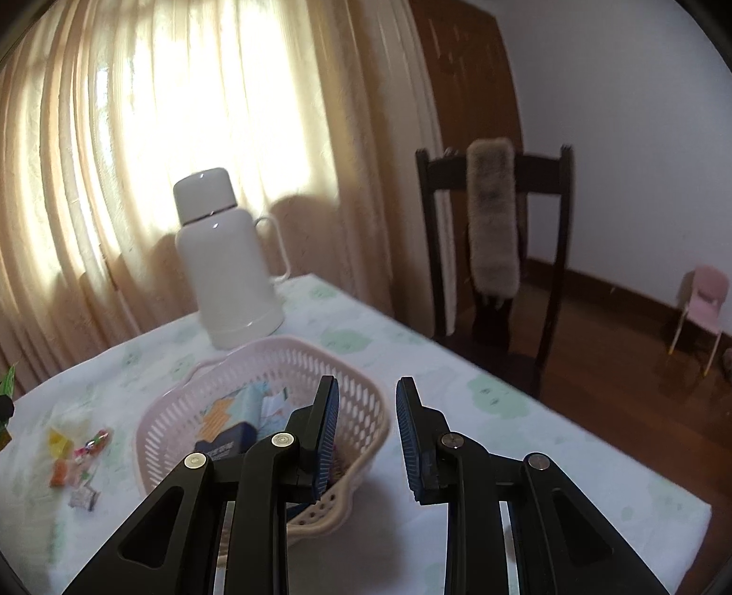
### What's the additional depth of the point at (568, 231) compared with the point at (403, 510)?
35.2 centimetres

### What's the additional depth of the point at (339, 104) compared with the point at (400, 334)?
53.3 centimetres

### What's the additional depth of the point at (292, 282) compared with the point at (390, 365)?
26.2 centimetres

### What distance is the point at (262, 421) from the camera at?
18.7 centimetres

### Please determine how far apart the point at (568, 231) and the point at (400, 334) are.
46.4 centimetres

